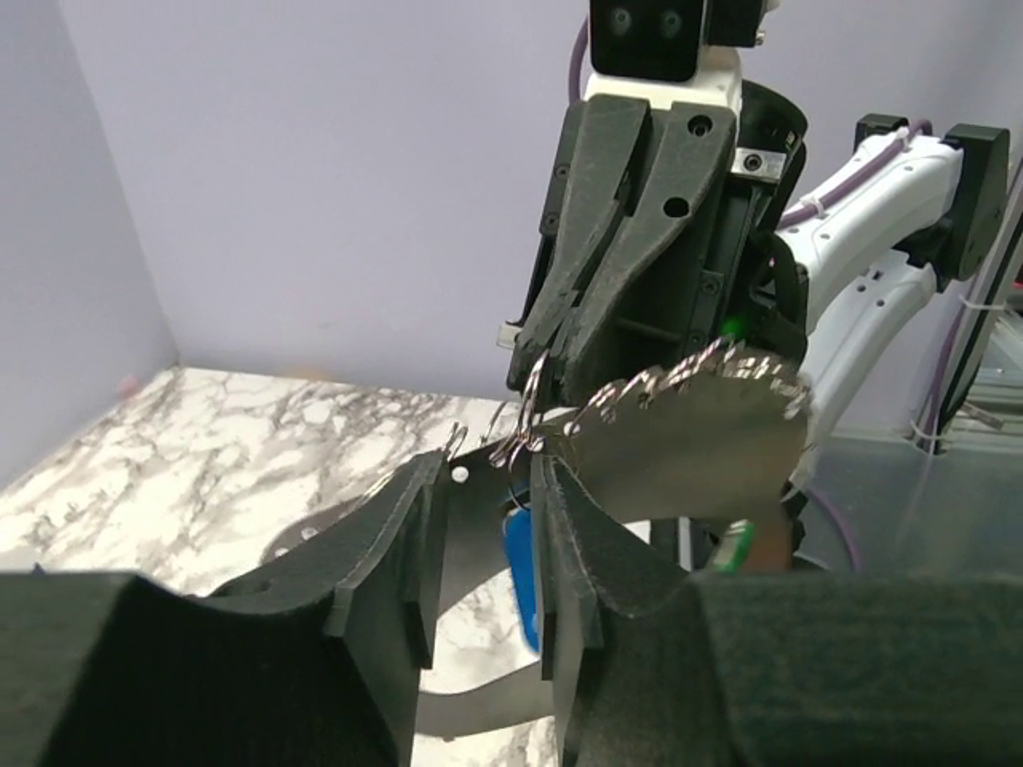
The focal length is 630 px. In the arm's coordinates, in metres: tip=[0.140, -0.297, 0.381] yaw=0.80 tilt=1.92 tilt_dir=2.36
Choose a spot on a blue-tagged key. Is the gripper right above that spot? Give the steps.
Blue-tagged key: at (520, 520)
Spot straight below the gripper: (488, 477)
Error right in the picture ≈ 0.008 m
Error up in the picture ≈ -0.005 m
Picture right, in the arm's axes = (cos(yaw), sin(yaw)) = (cos(0.80), sin(0.80)) = (0.697, 0.717)
Picture up, in the arm's axes = (-sin(yaw), cos(yaw)) = (-0.717, 0.697)
Move = error right * picture right + error up * picture up = 0.008 * (0.697, 0.717) + (-0.005) * (-0.717, 0.697) = (0.009, 0.002) m
Target = tip + move = (0.140, -0.297) + (0.009, 0.002) = (0.149, -0.295) m
Distance to move = sqrt(0.009^2 + 0.002^2) = 0.009 m
Lined up (within 0.02 m)? 0.009 < 0.02, so yes
